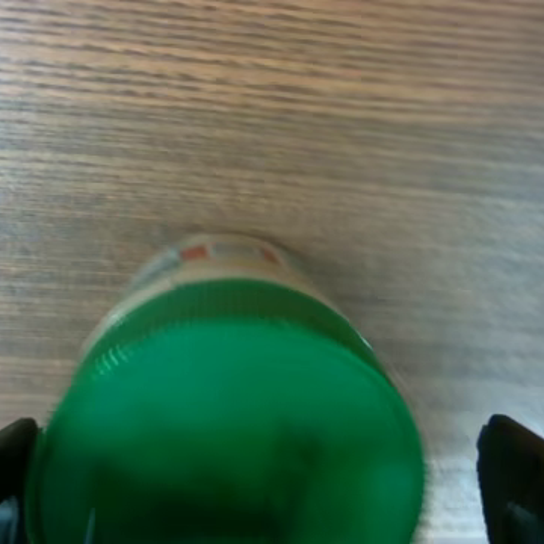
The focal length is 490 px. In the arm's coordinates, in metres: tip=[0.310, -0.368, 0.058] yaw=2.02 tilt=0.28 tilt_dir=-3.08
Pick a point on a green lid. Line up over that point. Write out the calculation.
Green lid: pixel (228, 437)
Spot straight below the gripper: (260, 446)
Error right in the image ≈ -0.007 m
Error up in the image ≈ 0.013 m
Image right, in the arm's axes = (cos(yaw), sin(yaw)) = (cos(2.02), sin(2.02)) = (-0.434, 0.901)
Image up, in the arm's axes = (-sin(yaw), cos(yaw)) = (-0.901, -0.434)
Move = error right × image right + error up × image up = -0.007 × (-0.434, 0.901) + 0.013 × (-0.901, -0.434) = (-0.009, -0.012) m
New position = tip + move = (0.310, -0.368) + (-0.009, -0.012) = (0.301, -0.380) m
Length of the move = √((-0.009)² + (-0.012)²) = 0.015 m
Lined up already (within 0.02 m)? 0.015 < 0.02, so yes
